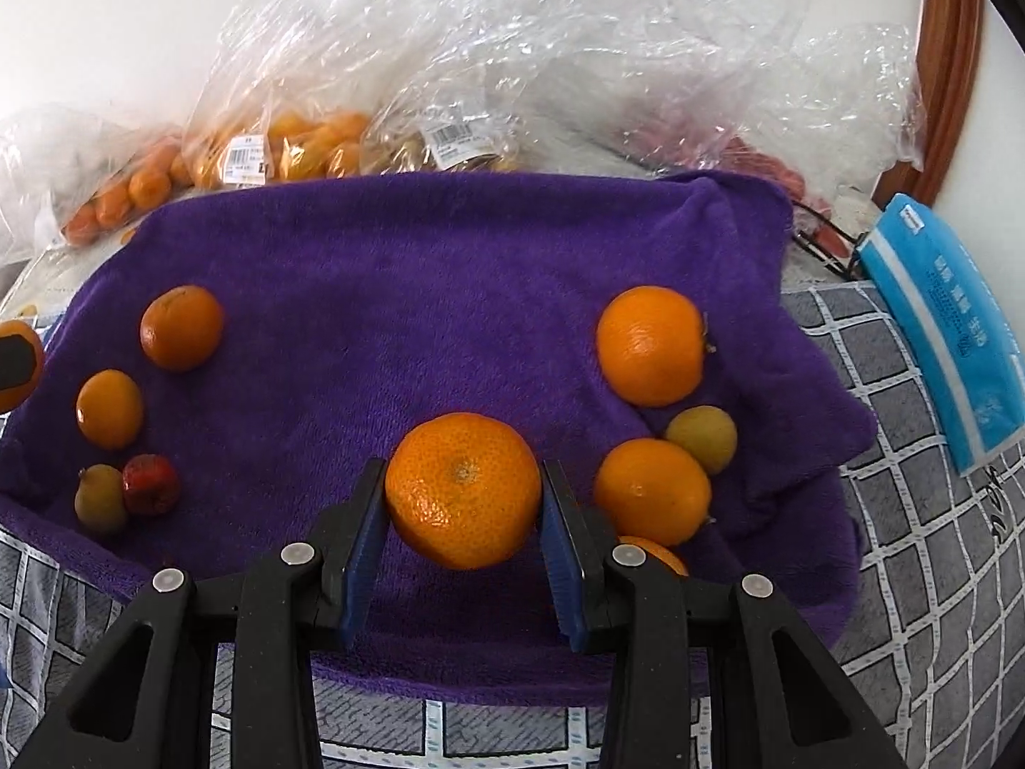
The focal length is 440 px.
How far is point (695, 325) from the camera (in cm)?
13.0
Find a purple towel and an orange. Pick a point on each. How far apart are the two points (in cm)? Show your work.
Purple towel: at (381, 306), depth ≈ 19.3 cm
Orange: at (461, 484), depth ≈ 9.7 cm
Difference in the image plane ≈ 6.3 cm
Depth difference = 19.3 − 9.7 = 9.6 cm
Distance = √(difference in the image plane² + depth difference²) = √(6.3² + 9.6²) = 11.5 cm
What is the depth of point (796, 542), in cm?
10.0
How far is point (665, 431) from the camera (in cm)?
13.9
